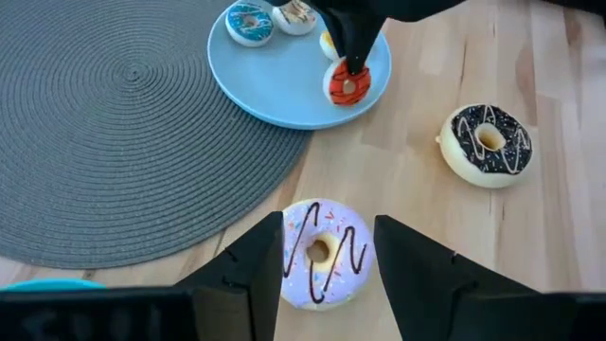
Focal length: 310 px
Say the depth of the small red donut seen at x=346, y=84. In centimetres, please. Roughly is fine. Answer in a sentence.
It's roughly 29 cm from the lens.

Does point x=187, y=178 or the pale blue plate seen at x=276, y=80 sit farther from the camera? Tell me briefly.
The pale blue plate seen at x=276, y=80.

How much distance separates the camera from the lilac-white frosted donut seen at x=322, y=251? In centimetres, please. Roughly is fine. Answer in a sentence.
It's roughly 24 cm from the lens.

Depth reading at point x=426, y=223? In centimetres, please. Roughly is fine. Tell me briefly.
Close to 27 cm.

Now determine: point x=131, y=117 or point x=95, y=217, which is farther from the camera? Answer in a sentence.
It's point x=131, y=117.

Estimate the camera's range to point x=46, y=188. In centimetres, please. Roughly is fine. Answer in a sentence.
The depth is 25 cm.

What distance is point x=233, y=144 from the camera at? In centimetres, please. Roughly is fine. Tell me briefly.
Depth: 29 cm.

